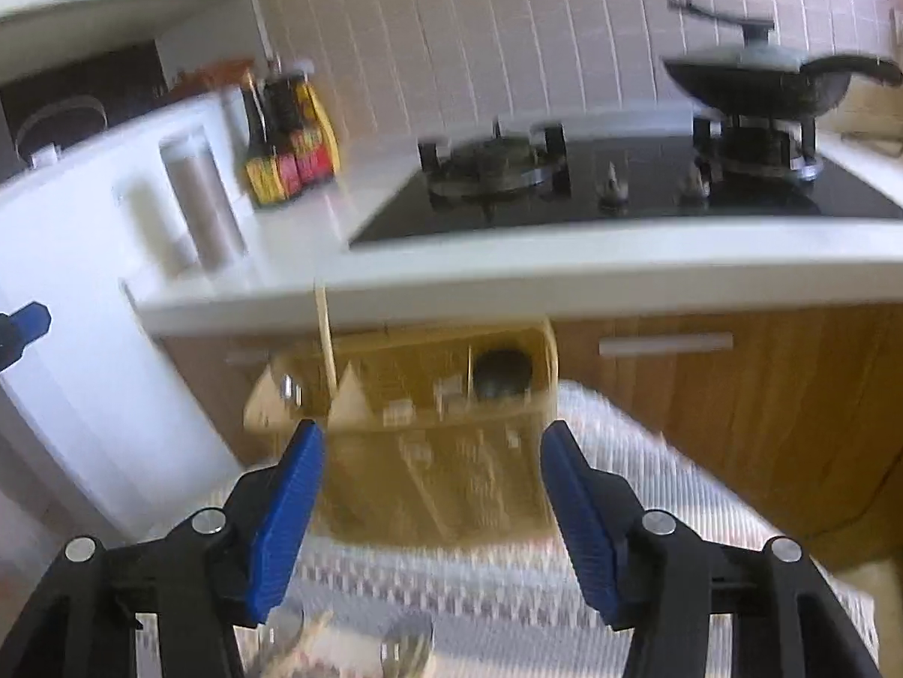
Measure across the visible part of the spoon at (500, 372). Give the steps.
Actual size ≈ 3.7 cm
Edge pixels: (472, 375), (533, 369)
Apparent size = √((533 - 472)² + (375 - 369)²) = 61 px
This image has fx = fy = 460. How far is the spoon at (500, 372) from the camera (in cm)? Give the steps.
Depth = focal length × actual size / apparent size = 460 × 3.7 / 61 = 27.9 cm
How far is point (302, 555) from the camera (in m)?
0.331
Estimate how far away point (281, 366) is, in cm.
30.8
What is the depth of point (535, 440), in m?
0.234
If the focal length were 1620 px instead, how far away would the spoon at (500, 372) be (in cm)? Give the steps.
Depth = focal length × actual size / apparent size = 1620 × 3.7 / 61 = 98.3 cm
